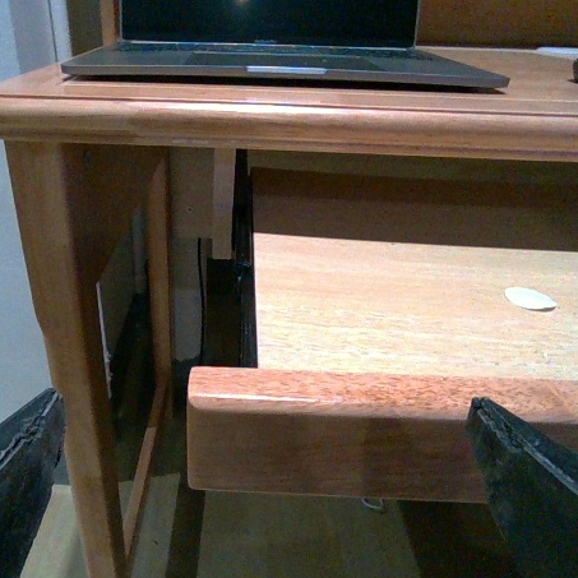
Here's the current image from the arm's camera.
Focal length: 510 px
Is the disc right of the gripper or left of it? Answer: right
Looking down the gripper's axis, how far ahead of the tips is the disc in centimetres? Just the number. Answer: 16.4
